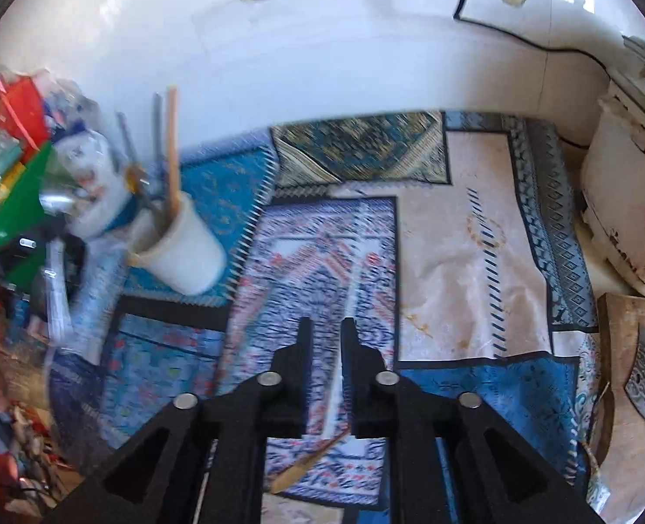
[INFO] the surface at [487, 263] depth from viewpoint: 24 centimetres
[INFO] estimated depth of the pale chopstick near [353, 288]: 26 centimetres
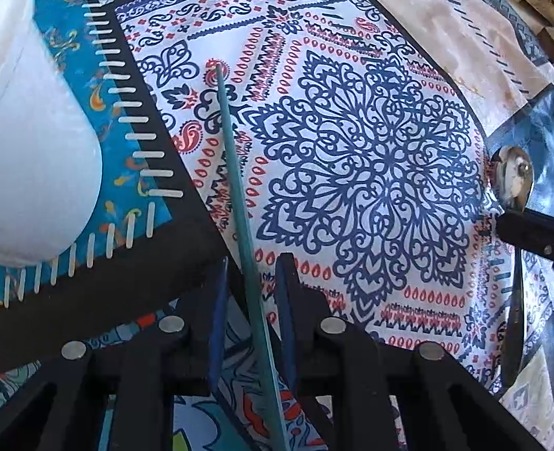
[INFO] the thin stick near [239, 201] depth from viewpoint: 13 centimetres
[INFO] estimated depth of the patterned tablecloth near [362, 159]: 15 centimetres
